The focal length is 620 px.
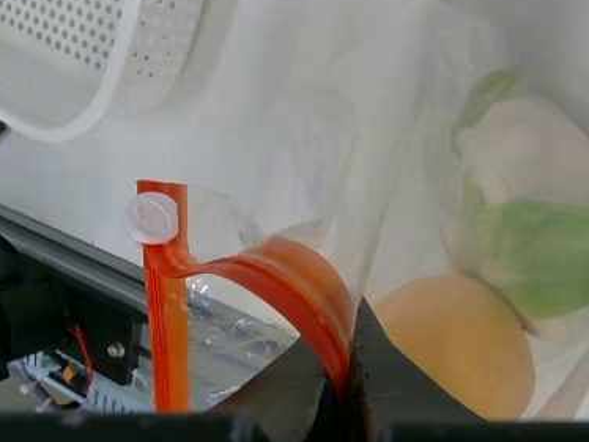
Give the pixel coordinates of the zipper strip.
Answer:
(309, 290)

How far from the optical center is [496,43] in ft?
1.103

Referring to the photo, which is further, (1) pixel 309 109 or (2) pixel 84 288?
(2) pixel 84 288

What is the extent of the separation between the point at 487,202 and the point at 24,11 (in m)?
0.402

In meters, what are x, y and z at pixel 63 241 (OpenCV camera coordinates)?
(-0.198, 0.017, 0.546)

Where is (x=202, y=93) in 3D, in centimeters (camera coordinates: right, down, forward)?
(-6.5, -9.0, 44.4)

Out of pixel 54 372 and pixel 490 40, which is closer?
pixel 490 40

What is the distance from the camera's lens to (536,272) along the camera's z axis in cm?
32.4

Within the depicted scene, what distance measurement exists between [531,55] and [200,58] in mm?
217

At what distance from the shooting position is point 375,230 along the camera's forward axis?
1.282ft

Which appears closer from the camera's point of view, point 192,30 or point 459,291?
point 459,291

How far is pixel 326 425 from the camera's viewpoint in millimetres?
82

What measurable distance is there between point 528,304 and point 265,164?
199mm

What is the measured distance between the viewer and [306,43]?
1.317 feet

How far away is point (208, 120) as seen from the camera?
1.474ft

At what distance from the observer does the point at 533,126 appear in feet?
1.075

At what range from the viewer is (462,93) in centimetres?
35.2

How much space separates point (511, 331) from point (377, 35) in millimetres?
190
